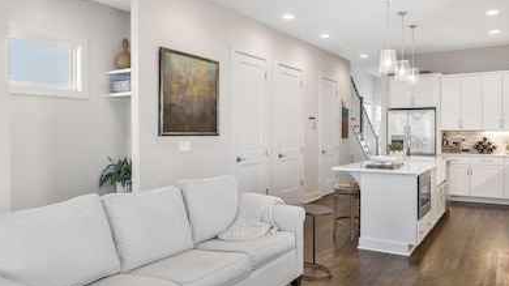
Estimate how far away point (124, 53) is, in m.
4.920
